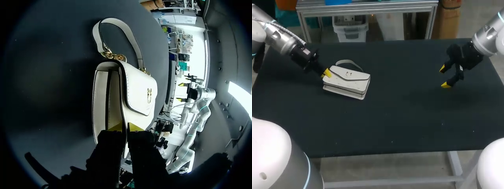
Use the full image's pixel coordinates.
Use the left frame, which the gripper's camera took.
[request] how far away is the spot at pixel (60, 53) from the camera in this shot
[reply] Roughly 75 millimetres.
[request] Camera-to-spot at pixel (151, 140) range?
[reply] It's about 71 millimetres away.
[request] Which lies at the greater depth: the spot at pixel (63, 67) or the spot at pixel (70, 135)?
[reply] The spot at pixel (70, 135) sits farther back.
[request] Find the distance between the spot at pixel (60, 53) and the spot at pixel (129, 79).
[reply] Around 102 millimetres, point to point.
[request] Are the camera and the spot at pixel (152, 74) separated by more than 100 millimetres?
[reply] yes
